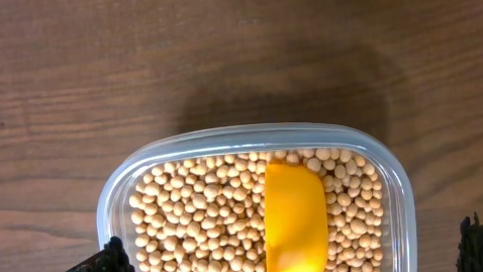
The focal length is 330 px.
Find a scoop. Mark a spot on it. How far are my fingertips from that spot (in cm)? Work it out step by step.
Where the fingertips would meet: at (284, 266), depth: about 9.5 cm
Scoop: at (295, 201), depth: about 16.6 cm
Forward = object depth - fingertip depth = 16.6 - 9.5 = 7.1 cm
Right of the fingertips: about 0.6 cm
Down from the fingertips: about -0.7 cm
Total distance = sqrt(forward^2 + right^2 + down^2) = sqrt(7.1^2 + 0.6^2 + (-0.7)^2) = 7.2 cm
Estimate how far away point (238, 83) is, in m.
0.226
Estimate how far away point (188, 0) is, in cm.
21.9
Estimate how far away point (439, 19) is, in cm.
21.8
